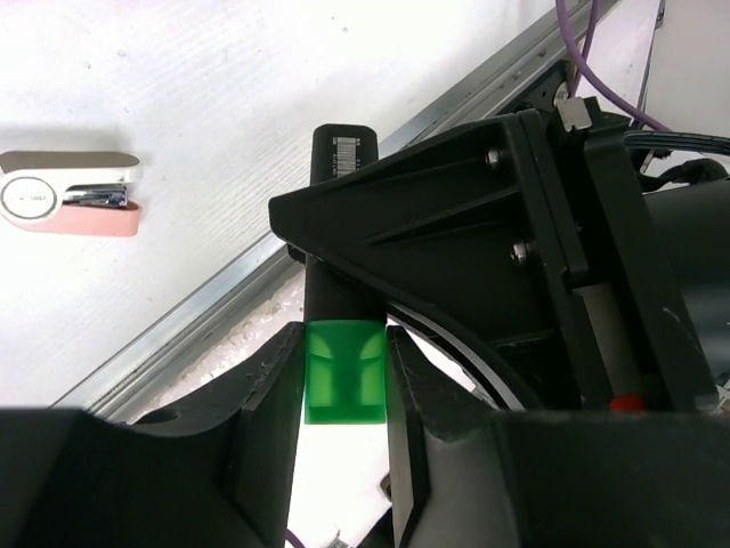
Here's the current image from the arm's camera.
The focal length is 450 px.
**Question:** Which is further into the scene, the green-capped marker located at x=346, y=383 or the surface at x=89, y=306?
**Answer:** surface at x=89, y=306

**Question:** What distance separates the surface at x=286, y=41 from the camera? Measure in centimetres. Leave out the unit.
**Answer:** 26.9

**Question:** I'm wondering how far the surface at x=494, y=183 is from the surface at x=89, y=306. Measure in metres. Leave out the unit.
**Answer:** 0.248

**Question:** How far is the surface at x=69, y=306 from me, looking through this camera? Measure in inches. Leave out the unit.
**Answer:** 10.2

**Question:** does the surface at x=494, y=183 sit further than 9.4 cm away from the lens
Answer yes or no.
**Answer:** Yes.

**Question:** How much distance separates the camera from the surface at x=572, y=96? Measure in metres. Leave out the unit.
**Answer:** 0.498

